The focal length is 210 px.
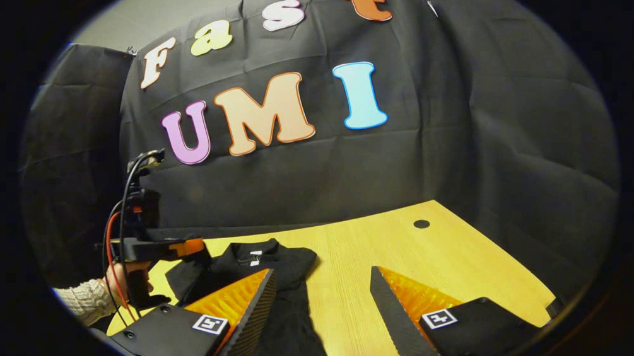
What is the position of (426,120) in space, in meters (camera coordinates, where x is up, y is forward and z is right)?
(0.272, 0.726, 0.438)

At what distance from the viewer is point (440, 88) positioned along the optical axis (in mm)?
693

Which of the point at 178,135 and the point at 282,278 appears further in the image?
the point at 178,135

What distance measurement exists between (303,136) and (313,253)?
1.558ft

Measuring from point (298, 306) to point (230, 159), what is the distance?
667 millimetres

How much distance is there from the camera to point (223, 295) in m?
0.094

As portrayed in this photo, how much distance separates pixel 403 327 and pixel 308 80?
32.31 inches

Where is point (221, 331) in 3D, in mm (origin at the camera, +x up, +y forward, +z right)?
(-70, 54, -39)

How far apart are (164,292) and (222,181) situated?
55.9 centimetres

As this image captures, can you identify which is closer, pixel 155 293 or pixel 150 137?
pixel 155 293

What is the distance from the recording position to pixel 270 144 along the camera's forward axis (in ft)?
2.518

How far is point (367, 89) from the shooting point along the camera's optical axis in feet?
2.325

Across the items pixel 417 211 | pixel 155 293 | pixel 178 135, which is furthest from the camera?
pixel 178 135

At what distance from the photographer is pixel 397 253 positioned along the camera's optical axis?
0.454 meters

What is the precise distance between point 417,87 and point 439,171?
1.316 feet

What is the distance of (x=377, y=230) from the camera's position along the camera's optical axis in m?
0.580

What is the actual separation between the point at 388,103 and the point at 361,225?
20.51 inches

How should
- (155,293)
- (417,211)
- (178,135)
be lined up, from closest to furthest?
(155,293) → (417,211) → (178,135)

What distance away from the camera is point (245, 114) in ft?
2.432

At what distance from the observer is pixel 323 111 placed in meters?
0.734

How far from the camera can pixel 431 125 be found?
0.729 metres

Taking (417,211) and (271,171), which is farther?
(271,171)

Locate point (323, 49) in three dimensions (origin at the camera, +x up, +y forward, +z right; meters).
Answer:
(0.586, 0.680, 0.029)
